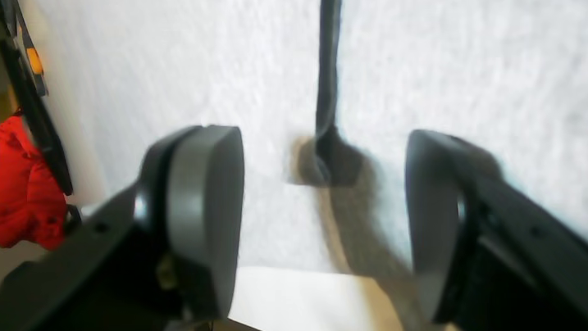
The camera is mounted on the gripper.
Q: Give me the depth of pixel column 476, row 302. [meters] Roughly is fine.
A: Its depth is about 0.08 meters.
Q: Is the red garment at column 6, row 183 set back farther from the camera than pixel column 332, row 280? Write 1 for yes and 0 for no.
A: 1
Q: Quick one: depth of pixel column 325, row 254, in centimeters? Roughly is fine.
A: That's 16 centimeters.
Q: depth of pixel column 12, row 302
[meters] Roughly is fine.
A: The camera is 0.06 meters from pixel column 12, row 302.
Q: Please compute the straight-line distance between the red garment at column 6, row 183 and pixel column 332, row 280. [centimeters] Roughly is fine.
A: About 207 centimeters apart.
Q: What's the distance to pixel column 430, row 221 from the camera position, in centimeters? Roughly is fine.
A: The camera is 9 centimeters from pixel column 430, row 221.
